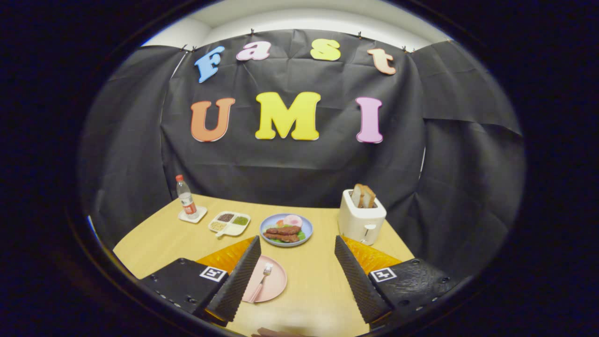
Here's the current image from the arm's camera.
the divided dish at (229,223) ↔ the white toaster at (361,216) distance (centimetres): 49.7
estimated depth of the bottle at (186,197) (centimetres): 47.4
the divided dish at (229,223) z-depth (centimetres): 52.6
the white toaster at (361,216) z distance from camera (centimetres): 41.2
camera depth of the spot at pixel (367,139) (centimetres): 77.8
